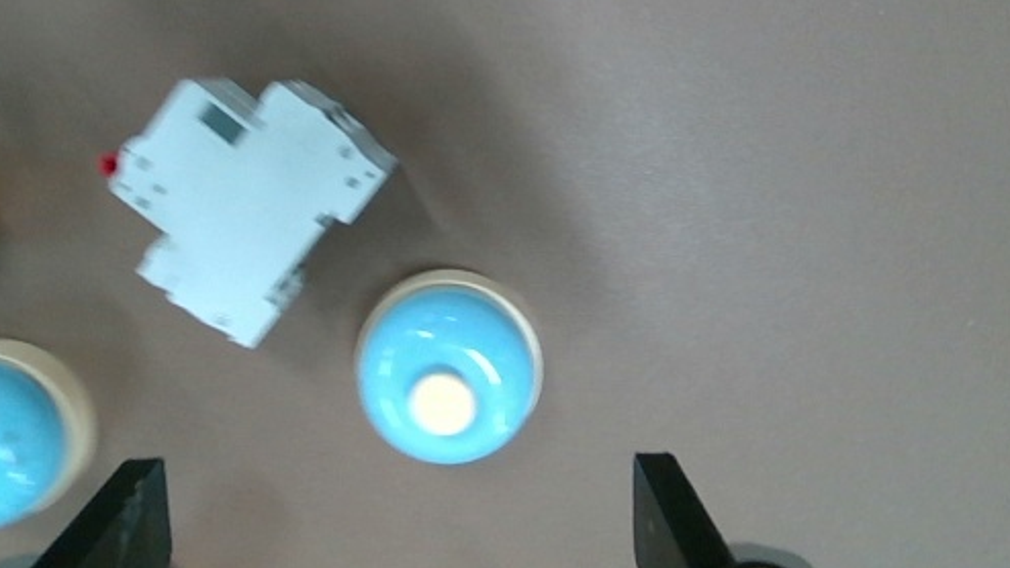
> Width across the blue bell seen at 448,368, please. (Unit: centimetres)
Maybe 6.0 centimetres.
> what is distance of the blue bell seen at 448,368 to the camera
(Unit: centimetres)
Maybe 24.5 centimetres.
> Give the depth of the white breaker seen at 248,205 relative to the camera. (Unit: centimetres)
24.5 centimetres or so.
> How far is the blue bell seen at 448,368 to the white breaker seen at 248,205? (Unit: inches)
Somewhere around 3.1 inches.
